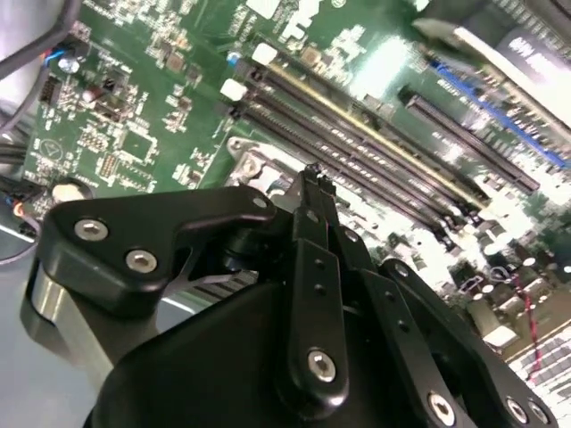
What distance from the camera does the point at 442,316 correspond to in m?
0.101

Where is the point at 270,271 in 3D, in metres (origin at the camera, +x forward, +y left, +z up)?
(0.108, 0.004, -0.018)

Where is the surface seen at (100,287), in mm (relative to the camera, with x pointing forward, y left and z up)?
(67, 35, -14)

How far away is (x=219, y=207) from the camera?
100 millimetres

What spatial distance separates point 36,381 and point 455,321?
0.368m

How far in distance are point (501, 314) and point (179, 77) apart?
0.237m

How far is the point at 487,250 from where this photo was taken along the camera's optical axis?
8.24 inches

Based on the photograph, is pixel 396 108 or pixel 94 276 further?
pixel 396 108

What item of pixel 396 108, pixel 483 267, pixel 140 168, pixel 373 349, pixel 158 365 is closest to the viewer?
pixel 158 365

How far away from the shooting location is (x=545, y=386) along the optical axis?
200 millimetres

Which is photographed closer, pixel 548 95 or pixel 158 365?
pixel 158 365

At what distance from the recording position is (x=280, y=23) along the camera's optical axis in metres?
0.157

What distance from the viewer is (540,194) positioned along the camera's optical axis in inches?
7.81

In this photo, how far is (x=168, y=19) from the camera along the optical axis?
0.157m

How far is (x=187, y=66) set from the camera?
0.168m

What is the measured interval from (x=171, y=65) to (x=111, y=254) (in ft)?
0.410

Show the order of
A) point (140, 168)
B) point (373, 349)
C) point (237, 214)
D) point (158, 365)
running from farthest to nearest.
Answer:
point (140, 168)
point (237, 214)
point (373, 349)
point (158, 365)

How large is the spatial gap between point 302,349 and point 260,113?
0.441 ft

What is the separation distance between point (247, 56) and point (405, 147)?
9.1 cm

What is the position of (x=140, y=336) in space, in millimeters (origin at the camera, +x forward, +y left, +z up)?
(68, 28, -24)

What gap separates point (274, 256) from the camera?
4.37 inches

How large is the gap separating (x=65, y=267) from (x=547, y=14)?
20.2 cm

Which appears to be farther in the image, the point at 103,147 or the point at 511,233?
the point at 511,233
